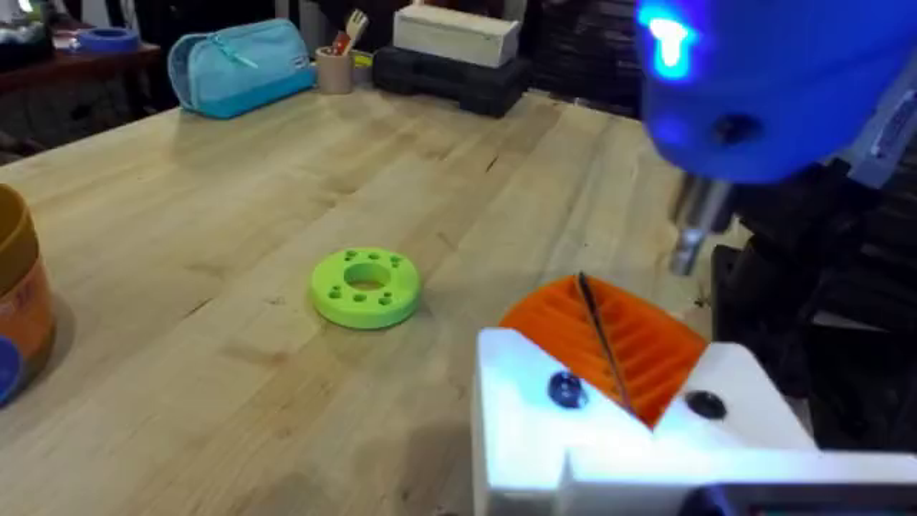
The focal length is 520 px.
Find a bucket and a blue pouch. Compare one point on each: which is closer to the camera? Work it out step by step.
Bucket: pixel (26, 317), depth ≈ 31.3 cm
Blue pouch: pixel (239, 66), depth ≈ 70.4 cm
Compare the depths: 31.3 < 70.4
Answer: bucket
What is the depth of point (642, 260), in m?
0.54
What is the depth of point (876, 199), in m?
0.35
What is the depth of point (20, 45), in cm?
104.9
